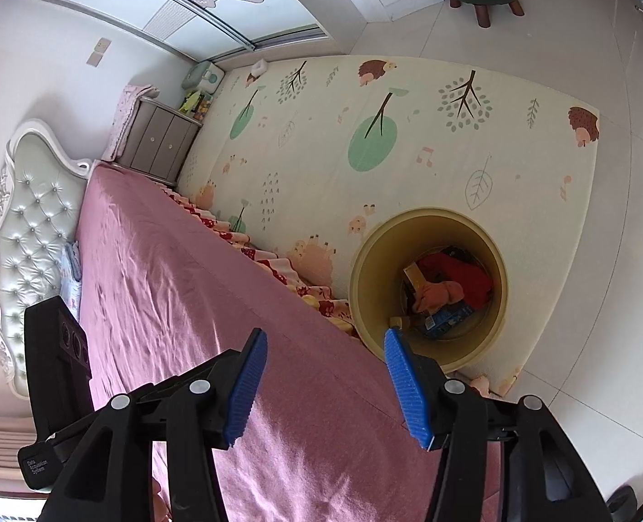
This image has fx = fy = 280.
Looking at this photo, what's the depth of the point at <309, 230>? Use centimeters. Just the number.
92.0
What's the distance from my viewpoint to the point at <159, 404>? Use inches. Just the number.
3.0
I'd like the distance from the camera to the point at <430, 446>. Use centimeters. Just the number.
6.4
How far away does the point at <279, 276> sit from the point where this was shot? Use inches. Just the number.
28.5
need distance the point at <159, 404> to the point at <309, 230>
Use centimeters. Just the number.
85.7
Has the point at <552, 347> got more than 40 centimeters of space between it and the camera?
Yes
